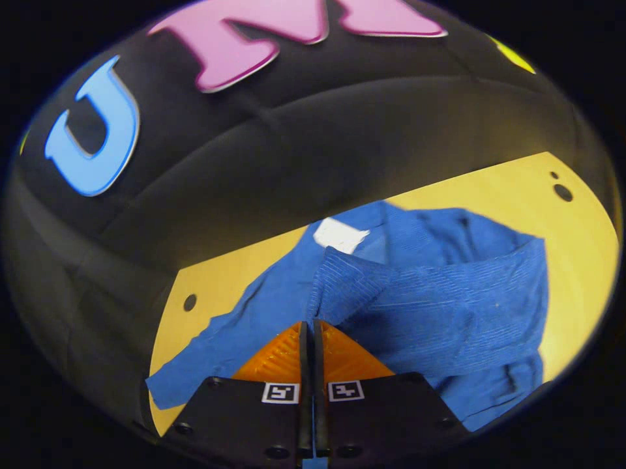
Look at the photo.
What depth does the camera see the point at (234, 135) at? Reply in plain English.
Roughly 24.4 centimeters.

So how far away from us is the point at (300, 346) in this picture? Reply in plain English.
Roughly 9.9 centimeters from the viewpoint.

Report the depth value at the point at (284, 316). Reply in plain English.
Around 26.9 centimeters.

